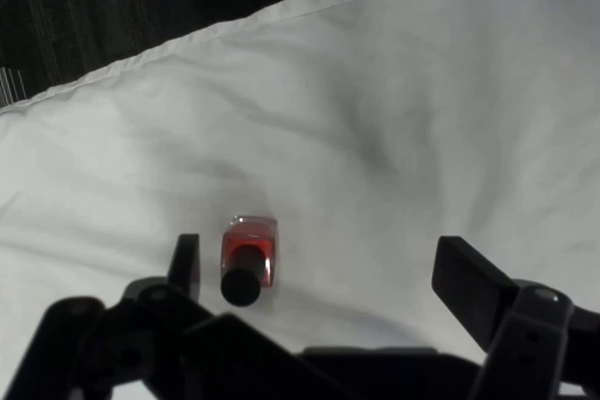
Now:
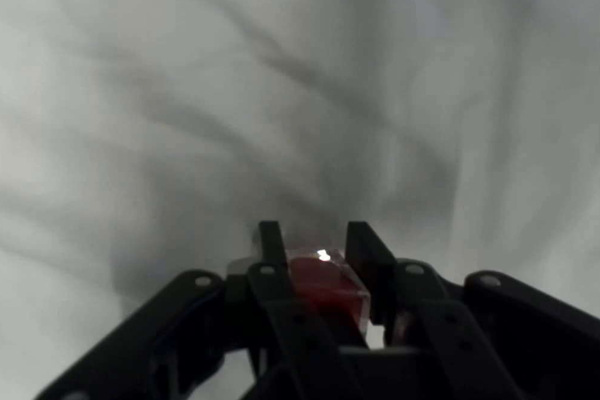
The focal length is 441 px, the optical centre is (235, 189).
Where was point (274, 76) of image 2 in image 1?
[259, 126]
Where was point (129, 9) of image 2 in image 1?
[159, 104]
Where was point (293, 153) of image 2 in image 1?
[282, 175]
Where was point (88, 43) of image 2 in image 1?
[138, 129]
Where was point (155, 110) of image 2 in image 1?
[186, 163]
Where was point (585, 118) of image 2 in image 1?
[494, 111]
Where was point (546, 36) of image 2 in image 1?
[446, 62]
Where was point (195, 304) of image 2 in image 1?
on the gripper
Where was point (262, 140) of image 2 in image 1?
[259, 170]
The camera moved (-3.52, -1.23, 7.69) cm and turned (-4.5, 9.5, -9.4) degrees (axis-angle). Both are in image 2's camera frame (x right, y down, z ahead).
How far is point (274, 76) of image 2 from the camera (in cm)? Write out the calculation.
Same point in image 1: (259, 126)
Lens distortion: small
With the camera's turn undone = (259, 126) rotated by (4.5, -9.5, 9.4) degrees = (199, 89)
Shift in x = 199 − 274 = -75 px
Pixels from centre = 199 − 235 = -36 px
Depth = (focal length × move right − pixels from centre × move ahead) ÷ shift = (441 × (-3.52) − (-36) × 7.69) ÷ (-75) = (-1552.32 − (-276.84)) ÷ (-75) = -1275.48 ÷ (-75) = 17.0 cm
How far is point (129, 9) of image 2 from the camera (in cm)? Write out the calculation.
Same point in image 1: (159, 104)
Lens distortion: small
With the camera's turn undone = (159, 104) rotated by (4.5, -9.5, 9.4) degrees = (98, 45)
Shift in y = 45 − 9 = 36 px
Pixels from centre = 45 − 189 = -144 px
Depth = (focal length × move down − pixels from centre × move ahead) ÷ shift = (441 × (-1.23) − (-144) × 7.69) ÷ 36 = (-542.43 − (-1107.36)) ÷ 36 = 564.93 ÷ 36 = 15.7 cm
